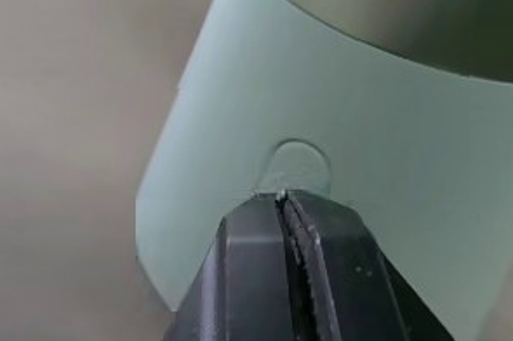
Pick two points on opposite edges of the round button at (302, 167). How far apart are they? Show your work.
Physical size ≈ 1.0 cm
Endpoints: (266, 166), (328, 169)
Apparent size = √((328 − 266)² + (169 − 166)²) = 62 px
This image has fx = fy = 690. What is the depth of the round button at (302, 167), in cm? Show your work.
Distance from the camera = focal length × physical size / apparent size = 690 × 1.0 / 62 = 11.1 cm
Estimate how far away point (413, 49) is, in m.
0.098
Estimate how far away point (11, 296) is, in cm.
12.0
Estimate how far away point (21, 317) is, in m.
0.118
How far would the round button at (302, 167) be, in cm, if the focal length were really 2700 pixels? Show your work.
Distance from the camera = focal length × physical size / apparent size = 2700 × 1.0 / 62 = 43.5 cm
